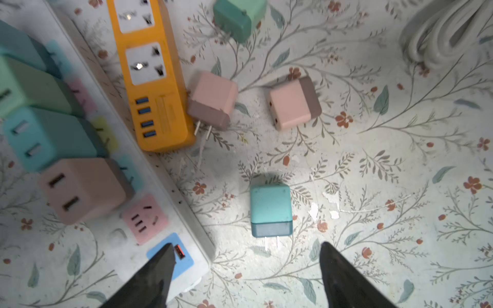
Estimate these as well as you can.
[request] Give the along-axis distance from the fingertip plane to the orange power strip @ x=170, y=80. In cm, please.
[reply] 11.7 centimeters.
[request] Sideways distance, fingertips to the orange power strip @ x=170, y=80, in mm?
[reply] 73 millimeters to the left.
